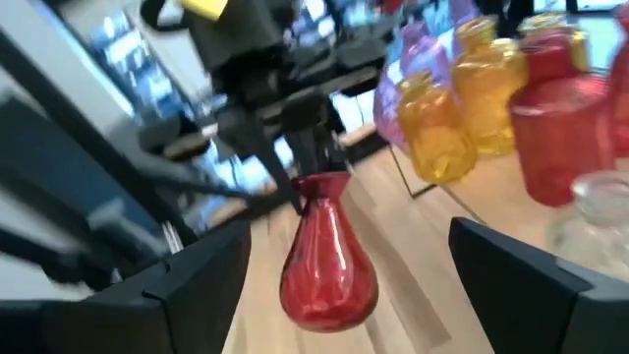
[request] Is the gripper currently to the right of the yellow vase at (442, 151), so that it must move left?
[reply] nope
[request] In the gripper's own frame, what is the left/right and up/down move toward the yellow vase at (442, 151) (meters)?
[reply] 0.106 meters right; 0.029 meters down
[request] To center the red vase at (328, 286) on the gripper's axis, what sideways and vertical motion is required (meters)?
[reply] 0.006 meters left; 0.076 meters down
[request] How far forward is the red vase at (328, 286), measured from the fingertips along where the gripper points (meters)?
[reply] approx. 0.065 meters
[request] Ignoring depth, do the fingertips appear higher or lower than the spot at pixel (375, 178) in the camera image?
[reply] lower
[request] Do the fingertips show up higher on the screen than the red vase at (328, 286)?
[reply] yep
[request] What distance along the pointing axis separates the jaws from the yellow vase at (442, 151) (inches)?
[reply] approx. 7.9 inches
